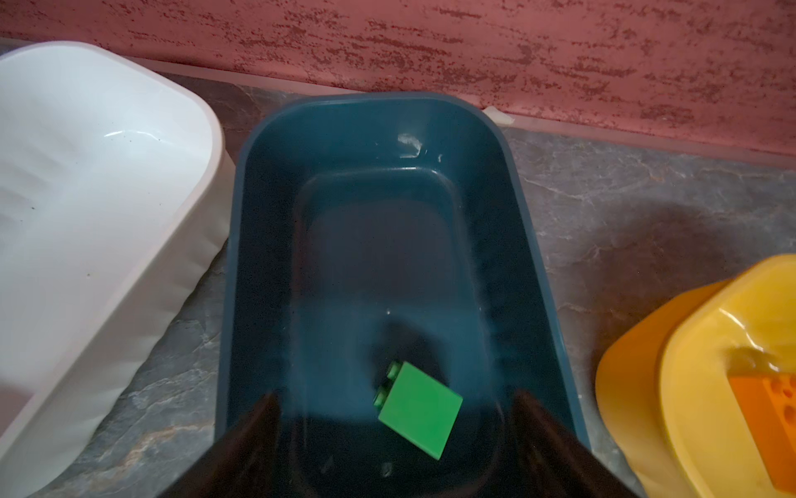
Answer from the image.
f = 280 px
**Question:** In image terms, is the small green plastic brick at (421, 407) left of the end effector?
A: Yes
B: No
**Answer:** B

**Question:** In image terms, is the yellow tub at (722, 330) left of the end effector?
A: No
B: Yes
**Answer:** A

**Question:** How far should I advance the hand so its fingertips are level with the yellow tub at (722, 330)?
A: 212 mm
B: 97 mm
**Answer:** B

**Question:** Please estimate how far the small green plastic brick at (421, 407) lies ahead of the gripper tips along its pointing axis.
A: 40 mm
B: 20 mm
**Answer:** A

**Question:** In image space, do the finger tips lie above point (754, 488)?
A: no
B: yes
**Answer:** B

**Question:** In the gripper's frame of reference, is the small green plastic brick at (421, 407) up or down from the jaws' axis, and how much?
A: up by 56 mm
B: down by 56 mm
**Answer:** B

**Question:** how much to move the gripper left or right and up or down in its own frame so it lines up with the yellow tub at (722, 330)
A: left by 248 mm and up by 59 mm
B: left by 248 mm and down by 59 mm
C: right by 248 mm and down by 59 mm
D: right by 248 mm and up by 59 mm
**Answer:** C

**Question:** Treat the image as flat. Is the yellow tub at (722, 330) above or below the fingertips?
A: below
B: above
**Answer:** B

